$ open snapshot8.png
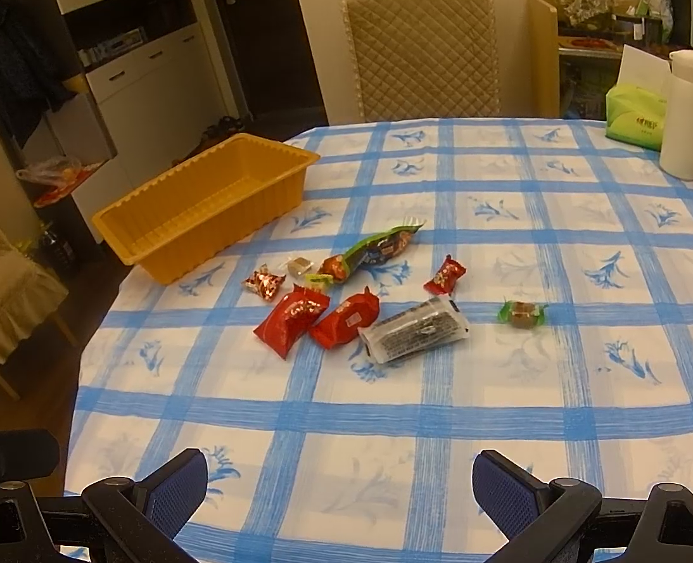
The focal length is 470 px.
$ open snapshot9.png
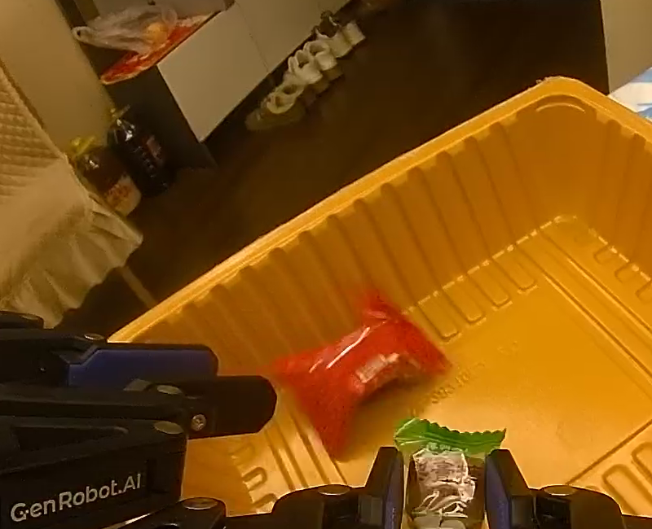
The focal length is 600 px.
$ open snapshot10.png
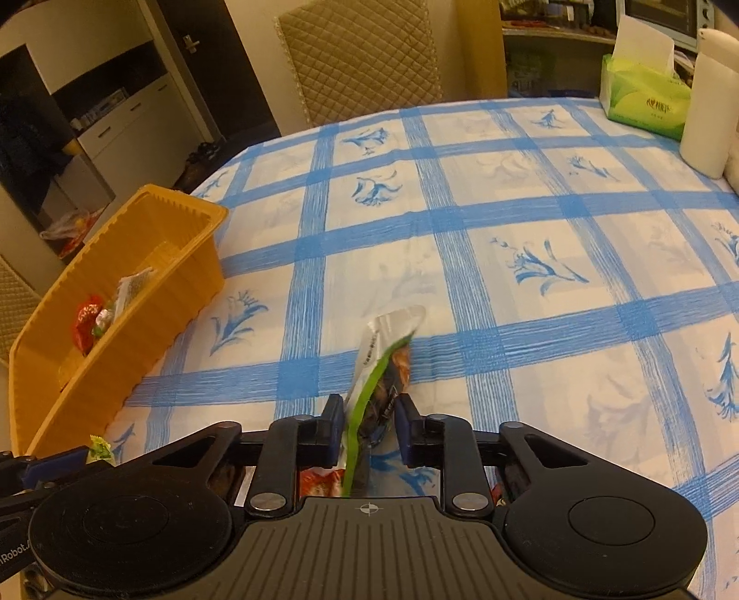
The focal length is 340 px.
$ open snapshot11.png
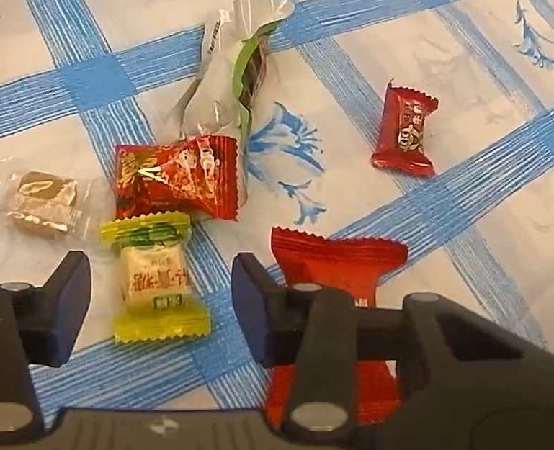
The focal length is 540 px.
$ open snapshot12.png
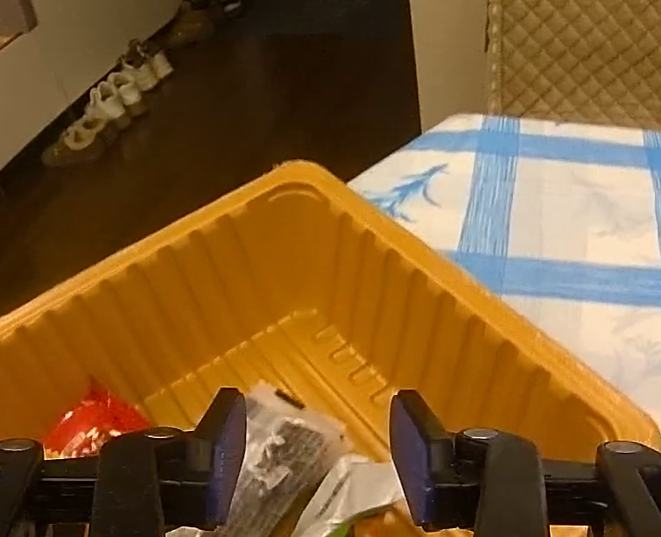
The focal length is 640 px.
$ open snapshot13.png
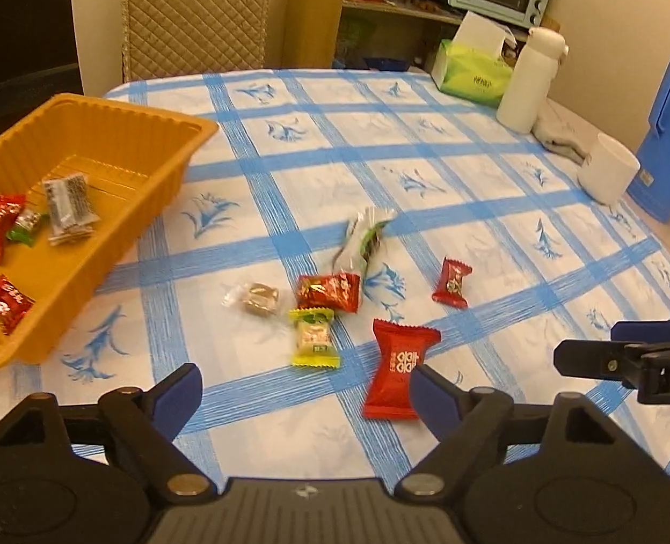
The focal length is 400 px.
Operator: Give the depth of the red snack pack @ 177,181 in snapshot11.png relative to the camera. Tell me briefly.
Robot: Its depth is about 18.2 cm.
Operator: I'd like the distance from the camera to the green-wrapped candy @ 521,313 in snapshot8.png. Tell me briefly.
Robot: Approximately 38.8 cm.
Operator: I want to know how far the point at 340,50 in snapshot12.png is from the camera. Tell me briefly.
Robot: About 229.3 cm.
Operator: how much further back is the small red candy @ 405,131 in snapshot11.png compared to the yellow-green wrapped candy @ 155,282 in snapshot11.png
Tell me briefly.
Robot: About 5.6 cm further away.
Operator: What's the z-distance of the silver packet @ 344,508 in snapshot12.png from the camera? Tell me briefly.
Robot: About 23.2 cm.
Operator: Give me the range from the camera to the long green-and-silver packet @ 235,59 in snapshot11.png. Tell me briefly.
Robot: It's about 21.0 cm away.
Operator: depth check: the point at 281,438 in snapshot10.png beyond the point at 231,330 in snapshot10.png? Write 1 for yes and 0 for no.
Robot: 0
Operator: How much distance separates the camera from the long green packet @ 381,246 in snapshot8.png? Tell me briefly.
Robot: 48.5 cm from the camera.
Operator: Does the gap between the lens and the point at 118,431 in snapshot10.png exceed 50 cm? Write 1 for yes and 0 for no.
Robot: 0
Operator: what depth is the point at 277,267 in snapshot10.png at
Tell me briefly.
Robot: Around 27.3 cm.
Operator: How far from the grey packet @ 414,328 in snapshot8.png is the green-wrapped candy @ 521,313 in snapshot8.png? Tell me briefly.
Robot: approx 9.5 cm
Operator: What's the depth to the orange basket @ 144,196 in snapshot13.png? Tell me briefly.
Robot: 25.4 cm or so.
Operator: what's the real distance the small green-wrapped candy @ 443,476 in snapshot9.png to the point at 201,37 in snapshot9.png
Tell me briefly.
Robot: ~199.0 cm
